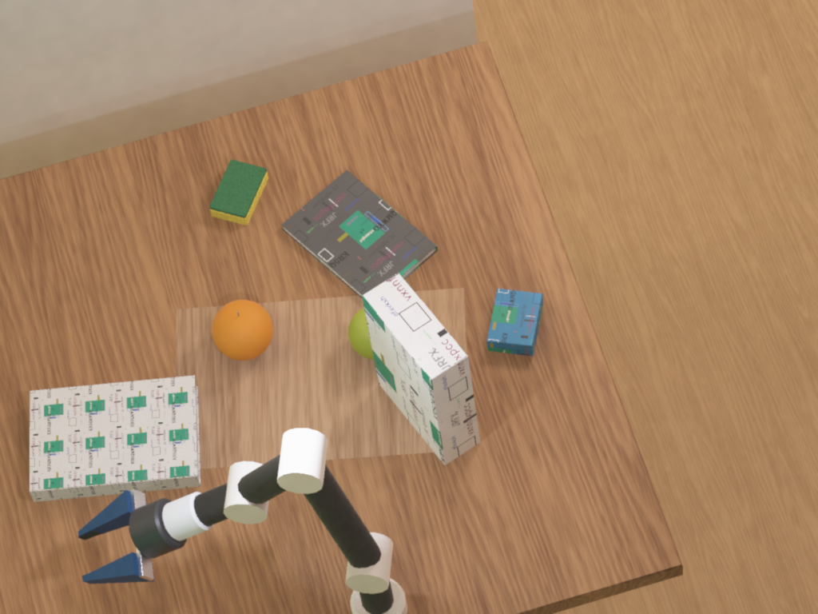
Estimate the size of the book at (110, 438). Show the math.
Real size ≈ 23.0 cm
Edges: (29, 446), (198, 430)
Size in the image = sqrt((198 - 29)^2 + (446 - 430)^2) = 170 px
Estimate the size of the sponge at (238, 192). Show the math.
Real size ≈ 9.1 cm
Edges: (226, 219), (251, 164)
Size in the image = sqrt((251 - 226)^2 + (219 - 164)^2) = 60 px
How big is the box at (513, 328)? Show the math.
Real size ≈ 9.0 cm
Edges: (509, 353), (521, 291)
Size in the image = sqrt((521 - 509)^2 + (353 - 291)^2) = 63 px
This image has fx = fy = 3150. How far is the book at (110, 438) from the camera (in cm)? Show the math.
Depth = focal length * real size / size in the image = 3150 * 23.0 / 170 = 426.2 cm
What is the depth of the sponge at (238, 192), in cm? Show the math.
Depth = focal length * real size / size in the image = 3150 * 9.1 / 60 = 477.8 cm
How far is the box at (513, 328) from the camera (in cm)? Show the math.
Depth = focal length * real size / size in the image = 3150 * 9.0 / 63 = 450.0 cm
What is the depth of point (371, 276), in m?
4.38
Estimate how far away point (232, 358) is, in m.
4.31
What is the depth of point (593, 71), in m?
5.56
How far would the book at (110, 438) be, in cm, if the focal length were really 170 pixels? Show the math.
Depth = focal length * real size / size in the image = 170 * 23.0 / 170 = 23.0 cm
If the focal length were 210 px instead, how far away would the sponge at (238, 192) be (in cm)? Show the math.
Depth = focal length * real size / size in the image = 210 * 9.1 / 60 = 31.9 cm
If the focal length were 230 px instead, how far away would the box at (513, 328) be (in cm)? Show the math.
Depth = focal length * real size / size in the image = 230 * 9.0 / 63 = 32.9 cm
